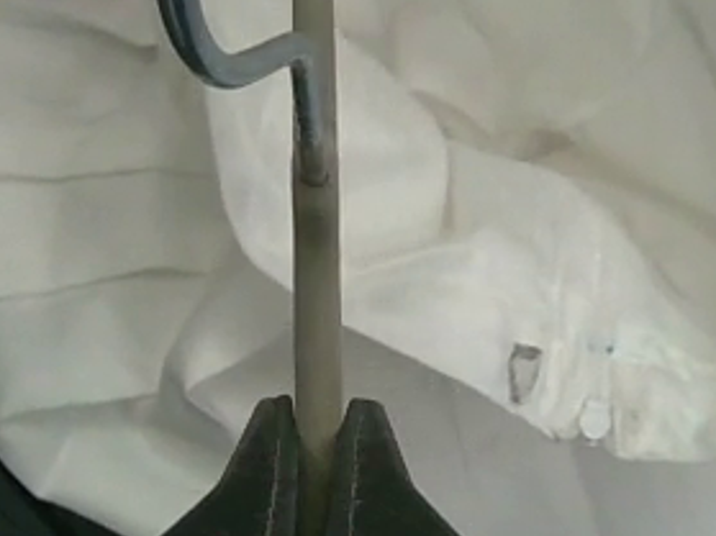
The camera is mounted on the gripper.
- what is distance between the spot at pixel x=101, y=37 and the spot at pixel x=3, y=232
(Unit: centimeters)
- They're about 9.3 cm apart.
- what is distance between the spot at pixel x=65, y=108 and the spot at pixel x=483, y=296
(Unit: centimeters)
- They're about 22.4 cm apart.
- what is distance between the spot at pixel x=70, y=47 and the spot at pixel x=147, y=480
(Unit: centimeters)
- They're about 18.3 cm apart.
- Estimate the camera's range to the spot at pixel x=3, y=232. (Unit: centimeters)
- Depth: 40.6 cm.
